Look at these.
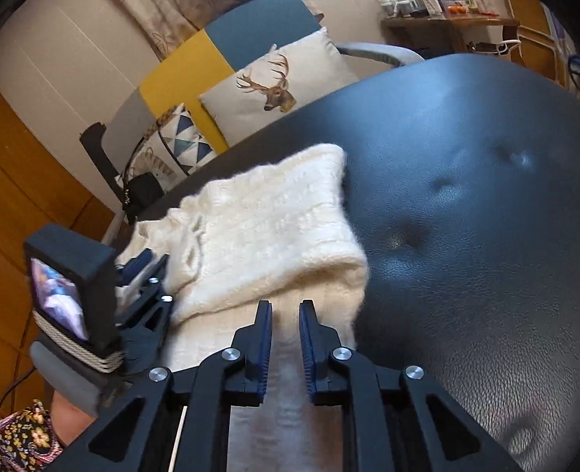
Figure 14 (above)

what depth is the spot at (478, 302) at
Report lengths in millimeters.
95
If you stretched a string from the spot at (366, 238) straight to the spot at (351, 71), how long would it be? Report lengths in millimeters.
745
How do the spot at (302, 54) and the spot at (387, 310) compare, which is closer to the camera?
spot at (387, 310)
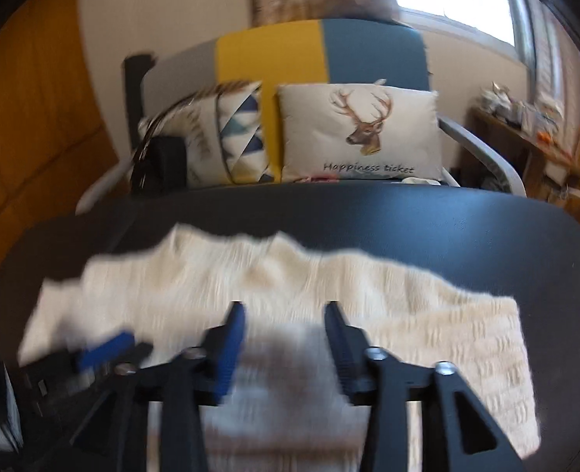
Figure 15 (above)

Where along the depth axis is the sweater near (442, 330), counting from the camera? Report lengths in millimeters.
136
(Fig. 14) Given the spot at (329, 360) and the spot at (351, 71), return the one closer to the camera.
spot at (329, 360)
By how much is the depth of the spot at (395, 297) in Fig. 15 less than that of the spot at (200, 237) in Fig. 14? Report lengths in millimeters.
39
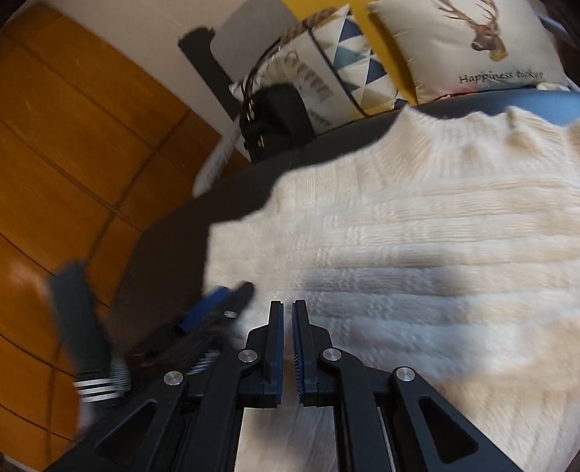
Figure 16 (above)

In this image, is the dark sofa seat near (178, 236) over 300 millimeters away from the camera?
Yes.
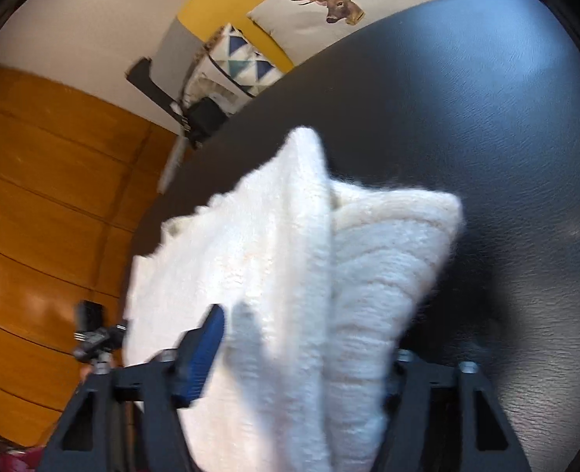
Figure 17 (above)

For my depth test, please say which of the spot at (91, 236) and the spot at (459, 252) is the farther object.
spot at (91, 236)
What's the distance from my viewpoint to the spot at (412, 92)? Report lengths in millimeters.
154
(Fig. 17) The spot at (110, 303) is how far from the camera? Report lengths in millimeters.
970
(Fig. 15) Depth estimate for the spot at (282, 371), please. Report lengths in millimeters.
128
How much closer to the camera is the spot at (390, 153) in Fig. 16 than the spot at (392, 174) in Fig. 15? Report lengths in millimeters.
480
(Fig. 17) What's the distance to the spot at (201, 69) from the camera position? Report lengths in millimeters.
646
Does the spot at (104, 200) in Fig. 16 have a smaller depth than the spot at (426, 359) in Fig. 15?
No.
